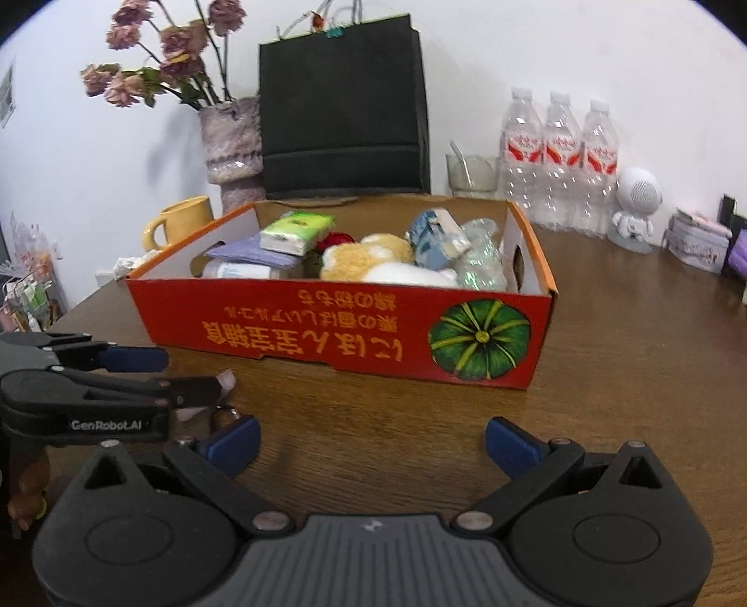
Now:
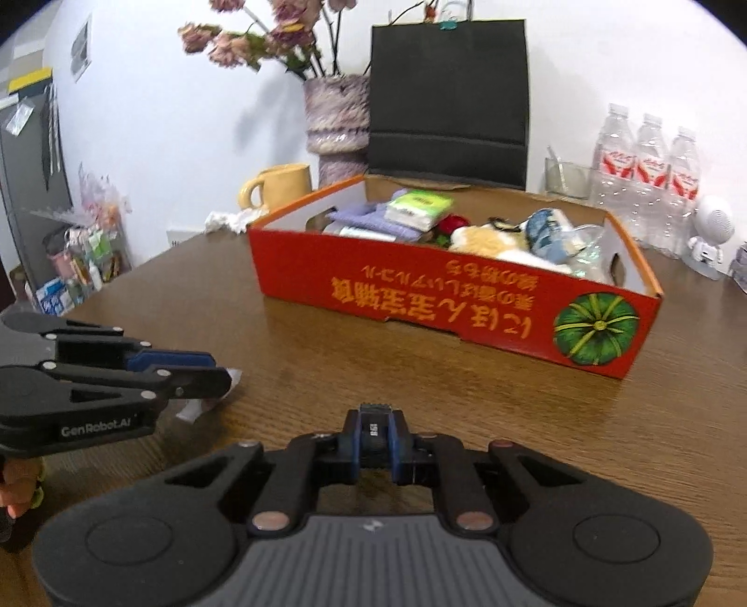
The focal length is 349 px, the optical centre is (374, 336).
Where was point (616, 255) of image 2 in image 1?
[518, 247]
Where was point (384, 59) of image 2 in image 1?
[271, 78]
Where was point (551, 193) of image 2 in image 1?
[455, 191]
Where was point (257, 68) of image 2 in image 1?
[152, 104]
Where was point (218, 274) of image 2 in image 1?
[119, 325]
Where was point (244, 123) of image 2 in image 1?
[152, 159]
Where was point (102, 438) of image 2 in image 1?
on the gripper
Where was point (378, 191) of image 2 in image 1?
[269, 216]
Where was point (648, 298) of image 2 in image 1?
[537, 298]
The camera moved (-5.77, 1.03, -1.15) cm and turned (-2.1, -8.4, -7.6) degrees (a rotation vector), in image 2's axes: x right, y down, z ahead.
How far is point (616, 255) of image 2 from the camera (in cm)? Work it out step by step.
In image 1: (518, 247)
Lens distortion: too large to triangulate
Depth ~ 27.3 cm
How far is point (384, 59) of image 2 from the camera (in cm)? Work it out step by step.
In image 1: (271, 78)
Lens distortion: too large to triangulate
Depth ~ 41.5 cm
